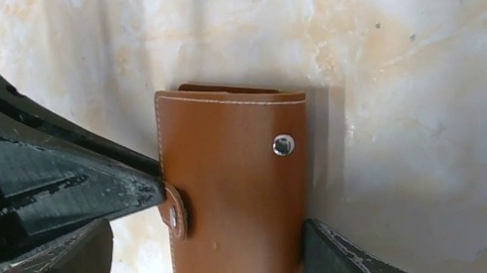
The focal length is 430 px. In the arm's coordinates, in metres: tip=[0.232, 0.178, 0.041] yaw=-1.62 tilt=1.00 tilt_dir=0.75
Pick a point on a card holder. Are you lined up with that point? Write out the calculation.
Card holder: pixel (234, 136)
Where the gripper would land, going straight down: (230, 220)
Gap right in the picture ≈ 0.003 m
Gap up in the picture ≈ 0.031 m
Picture right, in the arm's axes = (cos(yaw), sin(yaw)) = (cos(-1.62), sin(-1.62)) = (-0.049, -0.999)
Picture up, in the arm's axes = (-sin(yaw), cos(yaw)) = (0.999, -0.049)
Move = gap right · picture right + gap up · picture up = 0.003 · (-0.049, -0.999) + 0.031 · (0.999, -0.049) = (0.031, -0.005) m
Target = tip + move = (0.232, 0.178) + (0.031, -0.005) = (0.263, 0.173) m
Length of the move = √(0.031² + (-0.005)²) = 0.031 m
Lined up (within 0.02 m)? 0.031 ≥ 0.02, so no
